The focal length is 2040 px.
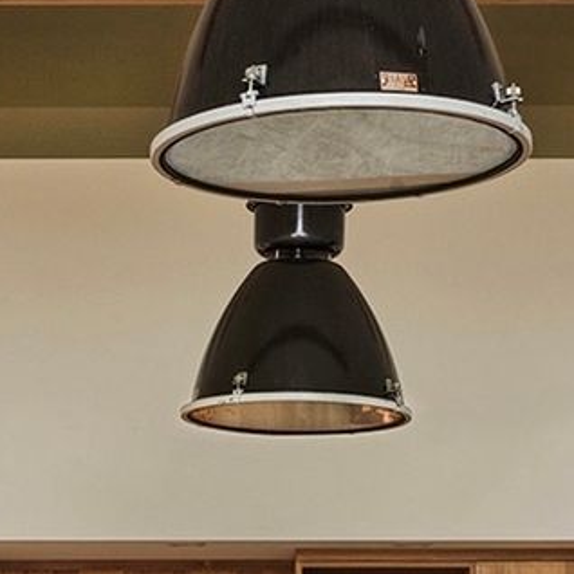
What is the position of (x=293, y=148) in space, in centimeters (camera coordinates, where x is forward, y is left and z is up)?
(206, -1, 14)

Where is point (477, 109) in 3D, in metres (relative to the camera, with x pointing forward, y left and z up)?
(1.86, -0.17, 0.16)

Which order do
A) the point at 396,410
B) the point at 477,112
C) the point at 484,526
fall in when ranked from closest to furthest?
the point at 477,112 → the point at 396,410 → the point at 484,526

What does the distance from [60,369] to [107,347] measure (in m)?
0.14

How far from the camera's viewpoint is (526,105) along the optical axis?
5.66 meters

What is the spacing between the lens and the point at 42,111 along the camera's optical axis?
18.5 feet

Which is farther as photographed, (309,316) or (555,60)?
(555,60)

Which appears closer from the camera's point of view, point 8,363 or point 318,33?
point 318,33

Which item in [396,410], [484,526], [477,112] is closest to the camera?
[477,112]

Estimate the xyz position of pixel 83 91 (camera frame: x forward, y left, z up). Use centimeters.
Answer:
(564, 56, 54)

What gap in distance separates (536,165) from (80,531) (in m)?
1.61

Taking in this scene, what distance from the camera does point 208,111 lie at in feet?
6.19

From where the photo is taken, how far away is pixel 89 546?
18.4 ft

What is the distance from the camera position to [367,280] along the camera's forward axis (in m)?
5.62

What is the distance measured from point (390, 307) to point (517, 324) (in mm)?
348

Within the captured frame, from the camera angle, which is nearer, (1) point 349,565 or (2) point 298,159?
(2) point 298,159

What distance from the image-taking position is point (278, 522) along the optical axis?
555 cm

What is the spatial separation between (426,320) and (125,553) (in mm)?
1114

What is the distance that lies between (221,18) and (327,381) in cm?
204

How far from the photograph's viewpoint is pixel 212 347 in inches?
162

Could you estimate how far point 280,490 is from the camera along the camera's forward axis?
5.56m

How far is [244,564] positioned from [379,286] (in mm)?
1071

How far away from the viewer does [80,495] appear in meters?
5.54
